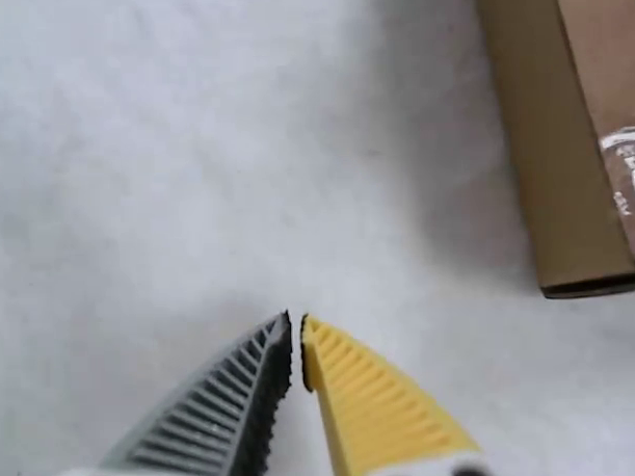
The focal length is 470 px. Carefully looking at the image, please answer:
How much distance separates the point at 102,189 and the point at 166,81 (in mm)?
49

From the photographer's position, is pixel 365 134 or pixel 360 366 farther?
pixel 365 134

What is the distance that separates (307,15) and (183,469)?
0.546 ft

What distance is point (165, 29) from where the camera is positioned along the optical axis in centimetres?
18.8

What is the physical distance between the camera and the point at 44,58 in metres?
0.19

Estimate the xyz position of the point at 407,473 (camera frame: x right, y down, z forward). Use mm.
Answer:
(15, 38, 75)

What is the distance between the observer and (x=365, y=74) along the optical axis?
0.595 ft

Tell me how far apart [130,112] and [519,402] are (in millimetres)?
179

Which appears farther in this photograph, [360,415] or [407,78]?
[407,78]

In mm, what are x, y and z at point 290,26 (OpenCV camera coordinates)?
(-11, -83, 186)

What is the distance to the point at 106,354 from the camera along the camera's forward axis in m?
0.17

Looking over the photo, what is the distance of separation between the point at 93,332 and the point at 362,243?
0.341ft

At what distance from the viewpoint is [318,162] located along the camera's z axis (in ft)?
0.58

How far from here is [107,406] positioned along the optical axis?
168mm

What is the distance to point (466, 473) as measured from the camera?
76 mm

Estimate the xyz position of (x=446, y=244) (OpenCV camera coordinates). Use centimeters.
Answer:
(4.7, 0.2, 17.0)

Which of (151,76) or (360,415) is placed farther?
(151,76)

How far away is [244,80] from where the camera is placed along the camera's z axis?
0.607 feet

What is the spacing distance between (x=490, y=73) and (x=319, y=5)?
0.233 feet

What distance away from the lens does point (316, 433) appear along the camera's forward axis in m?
0.16

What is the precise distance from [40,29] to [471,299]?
0.20 m
